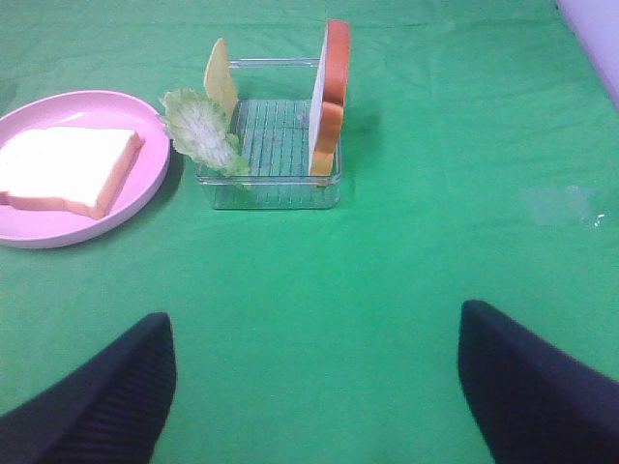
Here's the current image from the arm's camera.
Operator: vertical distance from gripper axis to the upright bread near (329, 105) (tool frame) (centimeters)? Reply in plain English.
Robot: 1.3 cm up.
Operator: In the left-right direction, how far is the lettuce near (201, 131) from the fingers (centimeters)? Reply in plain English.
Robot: About 9.3 cm left.
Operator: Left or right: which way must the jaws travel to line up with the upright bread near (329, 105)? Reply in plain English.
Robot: Pretty sure it's right.
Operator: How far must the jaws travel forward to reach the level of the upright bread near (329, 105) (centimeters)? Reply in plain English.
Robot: Approx. 31.0 cm.
